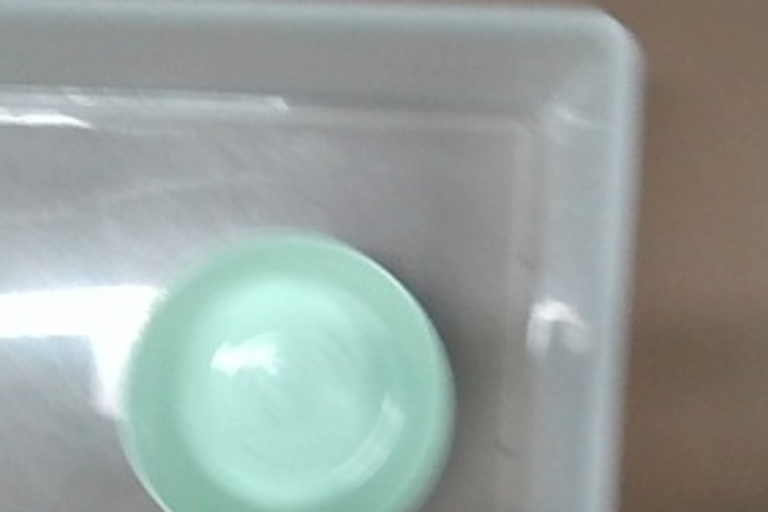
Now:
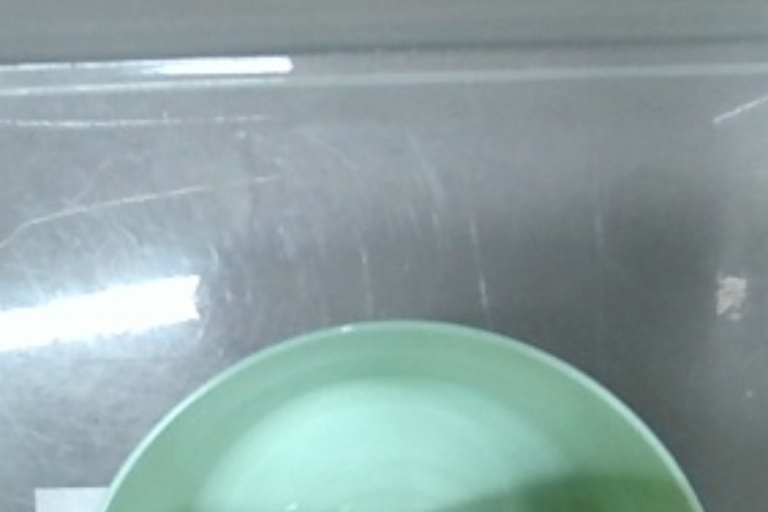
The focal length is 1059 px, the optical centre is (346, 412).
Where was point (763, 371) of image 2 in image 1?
[499, 291]
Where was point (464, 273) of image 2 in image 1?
[340, 227]
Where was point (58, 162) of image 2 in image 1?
[125, 151]
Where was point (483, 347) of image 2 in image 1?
[339, 259]
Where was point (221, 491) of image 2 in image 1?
[201, 331]
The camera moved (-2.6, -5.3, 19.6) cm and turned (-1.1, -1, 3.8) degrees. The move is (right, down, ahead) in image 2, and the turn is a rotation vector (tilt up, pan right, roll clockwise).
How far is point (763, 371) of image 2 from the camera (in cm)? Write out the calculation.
Same point in image 1: (499, 291)
Lens distortion: small
Corrected for the turn = (499, 291) rotated by (1.1, 1, -3.8) degrees = (509, 259)
Disparity in x = 509 - 763 = -254 px
Pixels from centre = 509 - 346 = 163 px
Depth = (focal length × move right - pixels from centre × move ahead) / disparity = (1059 × (-2.6) - 163 × 19.6) / (-254) = (-2753.4 - 3194.8) / (-254) = -5948.2 / (-254) = 23.4 cm
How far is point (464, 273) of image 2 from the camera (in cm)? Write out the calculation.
Same point in image 1: (340, 227)
Lens distortion: small
Corrected for the turn = (340, 227) rotated by (1.1, 1, -3.8) degrees = (346, 206)
Disparity in x = 346 - 464 = -118 px
Pixels from centre = 346 - 346 = 0 px
Depth = (focal length × move right - pixels from centre × move ahead) / disparity = (1059 × (-2.6) - 0 × 19.6) / (-118) = (-2753.4 - 0) / (-118) = -2753.4 / (-118) = 23.3 cm
